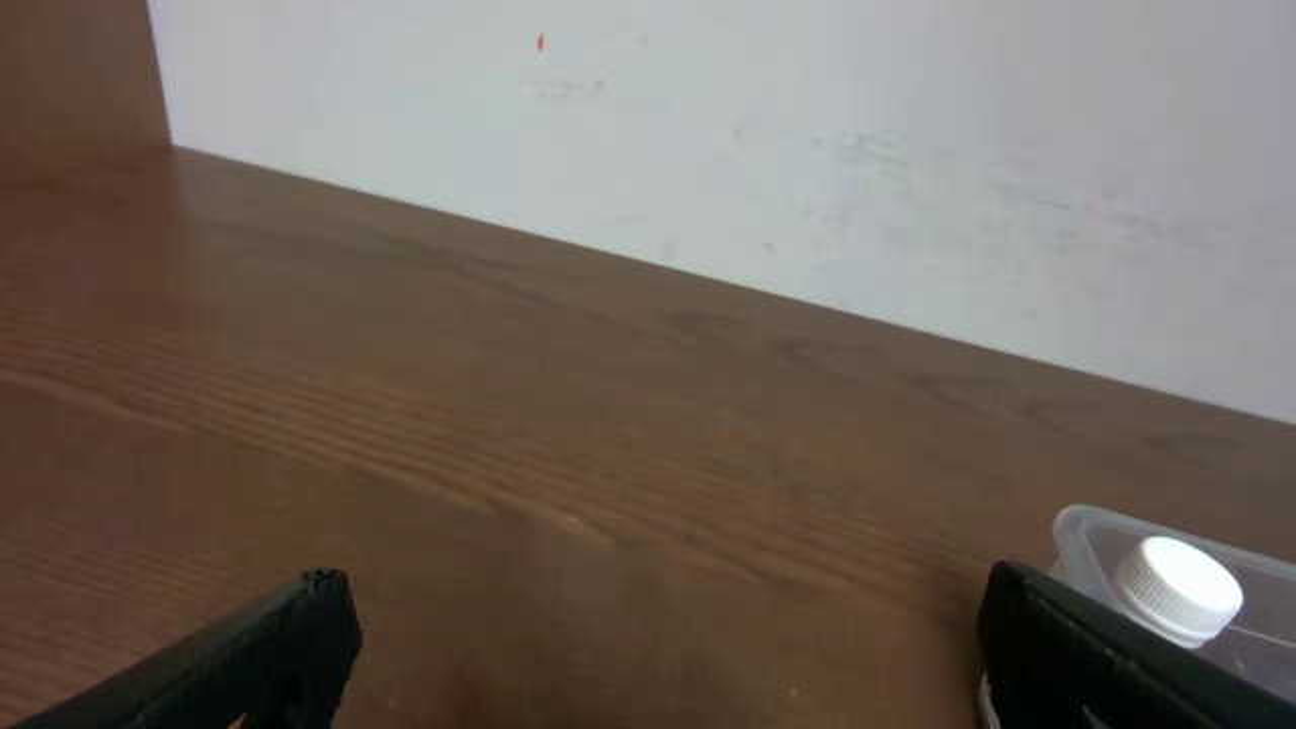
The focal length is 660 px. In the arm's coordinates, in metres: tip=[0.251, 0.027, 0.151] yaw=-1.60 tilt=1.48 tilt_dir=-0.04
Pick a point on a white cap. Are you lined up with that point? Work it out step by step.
White cap: pixel (1177, 588)
Going straight down, the gripper lands: below the picture
Offset right in the picture ≈ 0.182 m
Offset up in the picture ≈ 0.076 m
Picture right, in the arm's axes = (cos(yaw), sin(yaw)) = (cos(-1.60), sin(-1.60)) = (-0.029, -1.000)
Picture up, in the arm's axes = (-sin(yaw), cos(yaw)) = (1.000, -0.029)
Move = offset right · picture right + offset up · picture up = 0.182 · (-0.029, -1.000) + 0.076 · (1.000, -0.029) = (0.071, -0.184) m
Target = tip + move = (0.251, 0.027) + (0.071, -0.184) = (0.322, -0.157) m
Length of the move = √(0.071² + (-0.184)²) = 0.197 m
Lined up (within 0.02 m)? 0.197 ≥ 0.02, so no
